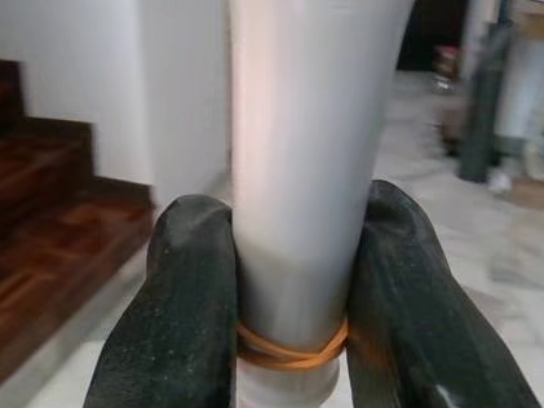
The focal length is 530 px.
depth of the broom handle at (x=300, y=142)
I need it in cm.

Approximately 6.8 cm.

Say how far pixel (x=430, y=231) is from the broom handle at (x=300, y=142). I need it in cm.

Approximately 3.1 cm.

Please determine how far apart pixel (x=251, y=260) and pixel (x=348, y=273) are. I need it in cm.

Approximately 1.5 cm.

